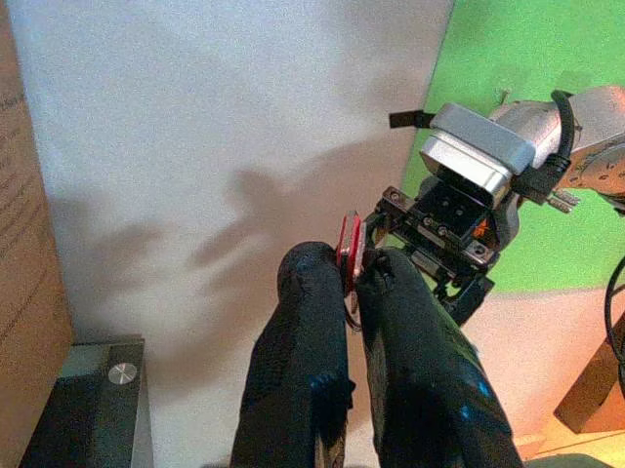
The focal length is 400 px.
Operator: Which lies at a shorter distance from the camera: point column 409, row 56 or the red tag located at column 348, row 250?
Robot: The red tag located at column 348, row 250.
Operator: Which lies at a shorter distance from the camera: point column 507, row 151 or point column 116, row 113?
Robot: Point column 507, row 151.
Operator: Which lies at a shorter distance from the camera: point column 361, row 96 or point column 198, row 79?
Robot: Point column 198, row 79.
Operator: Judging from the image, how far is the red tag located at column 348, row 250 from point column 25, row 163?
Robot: Approx. 352 millimeters.
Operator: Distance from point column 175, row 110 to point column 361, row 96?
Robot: Approx. 193 millimeters.
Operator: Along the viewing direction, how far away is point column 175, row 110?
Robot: Approx. 378 millimeters.
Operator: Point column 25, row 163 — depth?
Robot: Approx. 330 millimeters.
